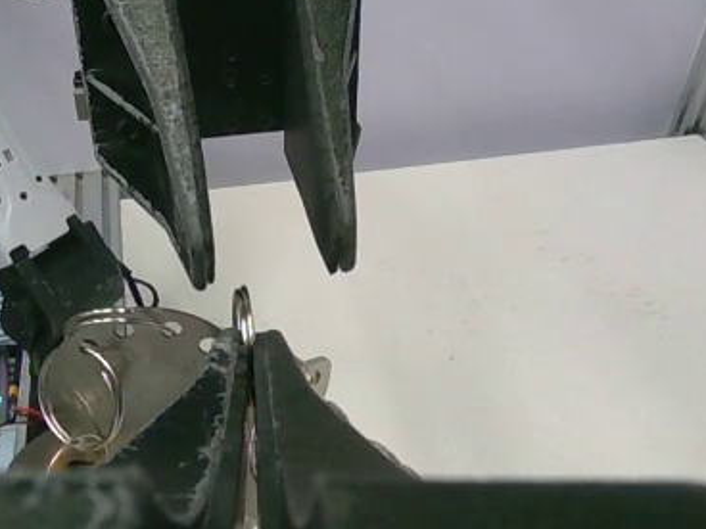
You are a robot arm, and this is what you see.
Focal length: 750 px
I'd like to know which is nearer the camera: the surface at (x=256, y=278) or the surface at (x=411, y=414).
the surface at (x=411, y=414)
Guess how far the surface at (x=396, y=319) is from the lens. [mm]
681mm
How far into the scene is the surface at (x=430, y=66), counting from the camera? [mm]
866mm
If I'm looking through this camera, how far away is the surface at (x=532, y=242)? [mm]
779mm
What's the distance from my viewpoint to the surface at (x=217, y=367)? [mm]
118mm
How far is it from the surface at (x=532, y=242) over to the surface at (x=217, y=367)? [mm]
691mm
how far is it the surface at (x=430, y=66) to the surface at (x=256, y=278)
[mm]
338mm
